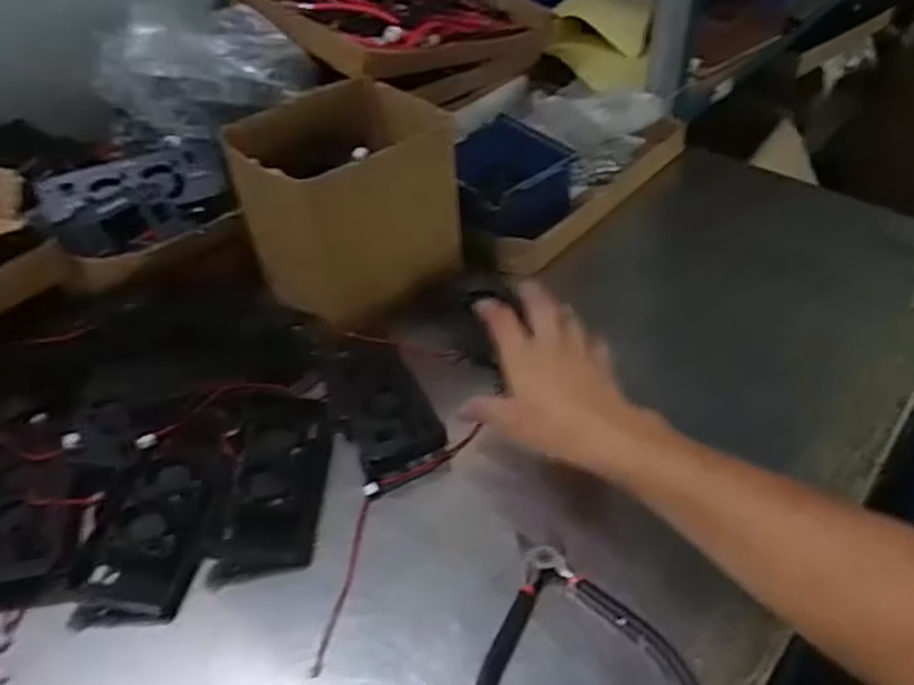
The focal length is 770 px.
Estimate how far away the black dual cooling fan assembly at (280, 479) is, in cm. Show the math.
Edges: (293, 398), (259, 575)
Actual size ≈ 12.6 cm
Apparent size = √((293 − 259)² + (575 − 398)²) = 180 px
Depth = focal length × actual size / apparent size = 770 × 12.6 / 180 = 53.9 cm
